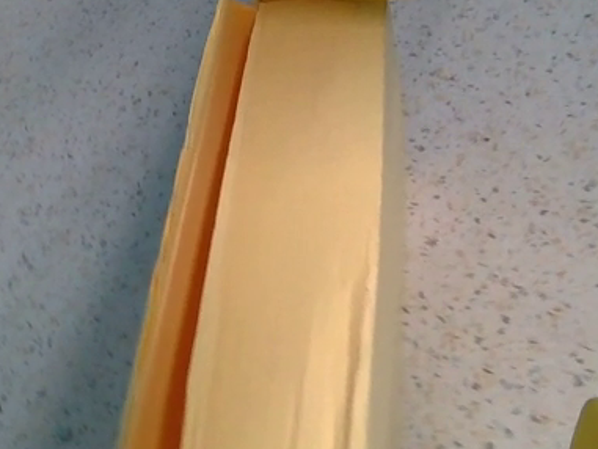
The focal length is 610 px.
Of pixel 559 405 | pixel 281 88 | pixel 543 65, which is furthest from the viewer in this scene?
pixel 543 65

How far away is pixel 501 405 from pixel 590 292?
0.053m

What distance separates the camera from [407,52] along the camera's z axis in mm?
296

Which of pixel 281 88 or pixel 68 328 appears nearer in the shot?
pixel 281 88

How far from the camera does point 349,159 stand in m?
0.145

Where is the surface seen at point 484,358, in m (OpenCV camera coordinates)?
(0.064, 0.047, 0.218)

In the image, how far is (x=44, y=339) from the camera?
0.254 m

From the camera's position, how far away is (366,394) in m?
0.121

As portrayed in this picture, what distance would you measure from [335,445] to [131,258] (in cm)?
17.2

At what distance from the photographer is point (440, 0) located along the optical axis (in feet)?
1.012

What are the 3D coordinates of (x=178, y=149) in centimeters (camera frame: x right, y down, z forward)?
(-5.8, -3.6, 29.0)

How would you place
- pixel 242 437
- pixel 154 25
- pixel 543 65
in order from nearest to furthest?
pixel 242 437 < pixel 543 65 < pixel 154 25

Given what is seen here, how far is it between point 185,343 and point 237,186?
0.038 meters

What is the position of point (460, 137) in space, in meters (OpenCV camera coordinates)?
(0.069, -0.038, 0.266)

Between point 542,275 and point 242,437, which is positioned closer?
point 242,437

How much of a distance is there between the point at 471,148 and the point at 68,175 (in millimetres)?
191

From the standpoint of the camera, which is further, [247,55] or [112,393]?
[112,393]

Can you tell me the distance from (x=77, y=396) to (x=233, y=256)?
139 mm

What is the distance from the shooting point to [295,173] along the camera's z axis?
0.473 feet

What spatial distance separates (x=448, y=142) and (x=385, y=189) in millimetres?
130

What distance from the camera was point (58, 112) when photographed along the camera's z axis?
0.321 metres

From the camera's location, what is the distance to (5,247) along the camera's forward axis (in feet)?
0.925

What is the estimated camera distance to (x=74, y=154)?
0.303 m
